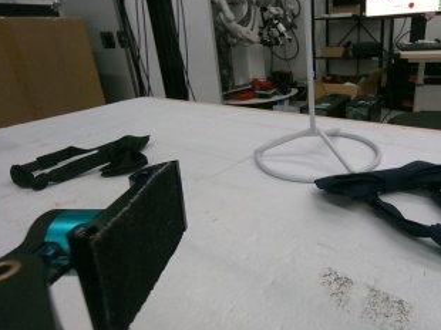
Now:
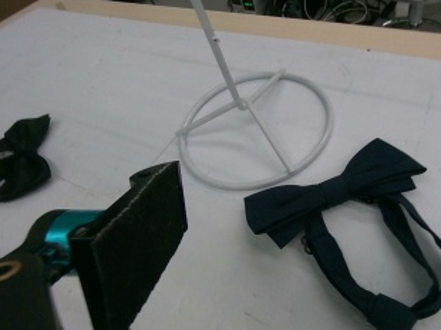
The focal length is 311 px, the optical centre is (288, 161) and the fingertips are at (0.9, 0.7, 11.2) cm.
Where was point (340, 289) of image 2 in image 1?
[402, 228]
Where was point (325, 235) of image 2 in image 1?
[385, 203]
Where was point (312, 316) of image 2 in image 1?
[378, 248]
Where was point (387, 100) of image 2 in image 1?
[423, 149]
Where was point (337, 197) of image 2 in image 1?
[394, 179]
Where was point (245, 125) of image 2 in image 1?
[309, 154]
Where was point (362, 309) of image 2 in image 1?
[422, 235]
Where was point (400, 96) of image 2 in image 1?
[432, 147]
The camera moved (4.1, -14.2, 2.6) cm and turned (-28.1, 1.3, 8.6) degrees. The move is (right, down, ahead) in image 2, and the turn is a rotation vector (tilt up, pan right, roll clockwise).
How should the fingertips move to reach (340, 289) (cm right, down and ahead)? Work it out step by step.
Same point in image 1: (402, 228)
Lens distortion: small
Without the rotation = (402, 228) rotated by (28.1, -1.3, -8.6) degrees = (394, 55)
Shift in y = 55 - 289 = -234 px
Pixels from centre = 55 - 161 = -106 px
Depth = (focal length · move down - pixels from centre · move ahead) / shift = (311 · (-14.2) - (-106) · 2.6) / (-234) = (-4416.2 - (-275.6)) / (-234) = -4140.6 / (-234) = 17.7 cm
Right of the camera = (x - centre x) · depth / focal length = (340 - 288) · 17.7 / 311 = 3.0 cm
Down from the camera = (y - centre y) · depth / focal length = (289 - 161) · 17.7 / 311 = 7.3 cm
Offset = (right, down, depth) - fingertips = (3.0, 7.3, 17.7) - (0.9, 0.7, 11.2) = (2.1, 6.6, 6.5) cm
If I closed now, would that point be between the fingertips? no
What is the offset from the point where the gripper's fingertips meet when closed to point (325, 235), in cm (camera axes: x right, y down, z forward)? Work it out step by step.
Same point in image 1: (385, 203)
Lens distortion: small
Without the rotation = (385, 203) rotated by (28.1, -1.3, -8.6) degrees = (377, 30)
Shift in y = 30 - 235 = -205 px
Pixels from centre = 30 - 161 = -131 px
Depth = (focal length · move down - pixels from centre · move ahead) / shift = (311 · (-14.2) - (-131) · 2.6) / (-205) = (-4416.2 - (-340.6)) / (-205) = -4075.6 / (-205) = 19.9 cm
Right of the camera = (x - centre x) · depth / focal length = (325 - 288) · 19.9 / 311 = 2.4 cm
Down from the camera = (y - centre y) · depth / focal length = (235 - 161) · 19.9 / 311 = 4.7 cm
Offset = (right, down, depth) - fingertips = (2.4, 4.7, 19.9) - (0.9, 0.7, 11.2) = (1.5, 4.0, 8.7) cm
If I closed now, would that point be between the fingertips? no
